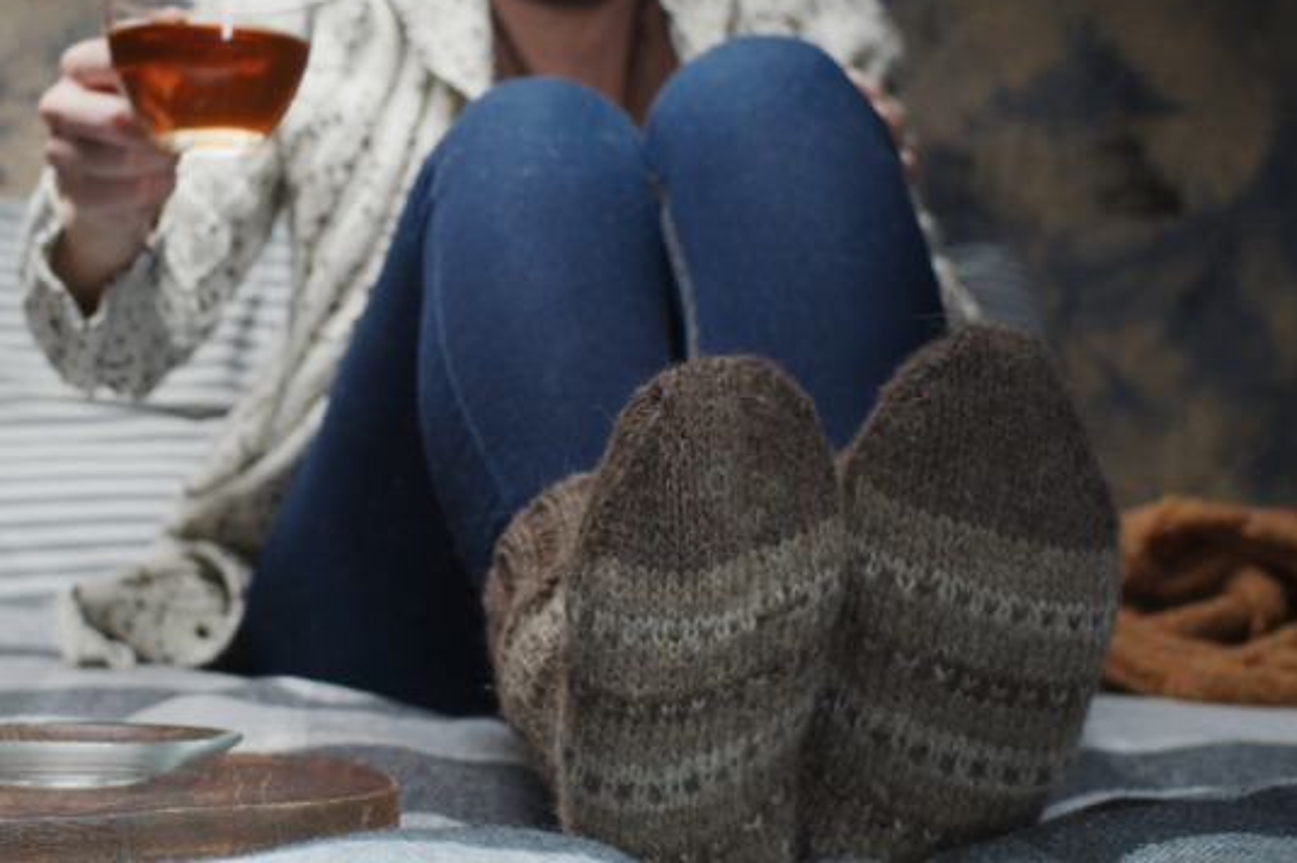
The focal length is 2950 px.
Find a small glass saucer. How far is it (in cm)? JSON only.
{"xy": [64, 750], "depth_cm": 131.0}
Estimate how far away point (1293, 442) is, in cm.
330.3
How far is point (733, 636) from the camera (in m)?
1.296
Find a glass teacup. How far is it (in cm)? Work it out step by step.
Location: (209, 61)
Endpoints: (112, 54), (304, 71)
Apparent size = √((304 - 112)² + (71 - 54)²) = 193 px
Actual size ≈ 10.0 cm
Distance = focal length · actual size / apparent size = 2950 · 10.0 / 193 = 152.8 cm
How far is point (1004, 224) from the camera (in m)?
3.281
